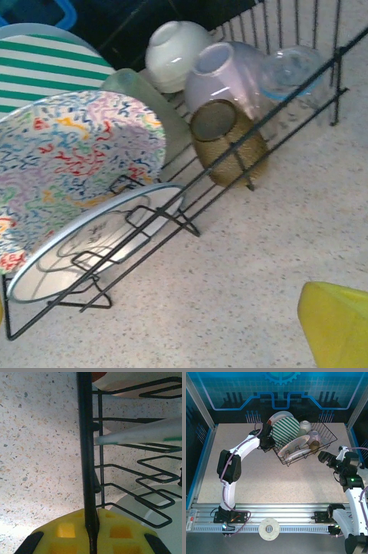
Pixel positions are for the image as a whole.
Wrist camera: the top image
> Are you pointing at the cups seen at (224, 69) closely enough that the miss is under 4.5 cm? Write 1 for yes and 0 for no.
0
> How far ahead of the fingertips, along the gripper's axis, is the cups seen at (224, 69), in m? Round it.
0.29 m
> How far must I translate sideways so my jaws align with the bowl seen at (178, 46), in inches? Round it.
Right 2 in
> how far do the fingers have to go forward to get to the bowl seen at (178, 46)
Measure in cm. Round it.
40 cm
